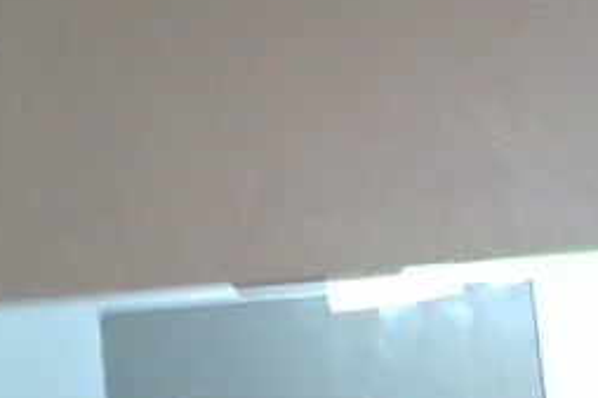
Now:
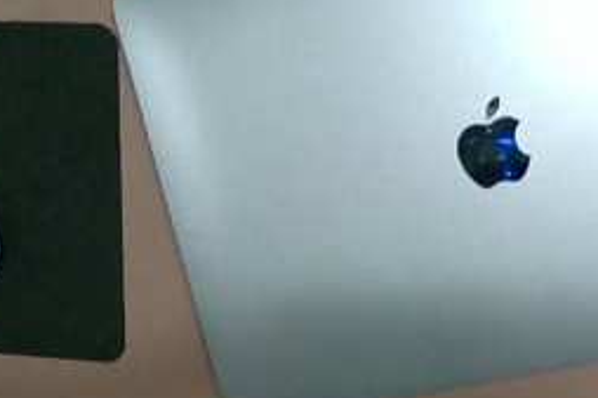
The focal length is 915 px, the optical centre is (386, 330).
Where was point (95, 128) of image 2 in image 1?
out of view
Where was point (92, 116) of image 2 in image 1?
out of view
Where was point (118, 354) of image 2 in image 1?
out of view
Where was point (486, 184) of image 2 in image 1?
out of view
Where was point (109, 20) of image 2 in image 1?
out of view
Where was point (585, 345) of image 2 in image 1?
out of view
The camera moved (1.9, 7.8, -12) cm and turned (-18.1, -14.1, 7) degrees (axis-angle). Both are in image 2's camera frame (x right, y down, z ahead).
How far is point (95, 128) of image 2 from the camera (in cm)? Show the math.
In image 1: out of view, so can't triangulate
Estimated depth ≈ 43.1 cm
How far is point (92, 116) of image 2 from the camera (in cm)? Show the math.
In image 1: out of view, so can't triangulate
Estimated depth ≈ 43.0 cm
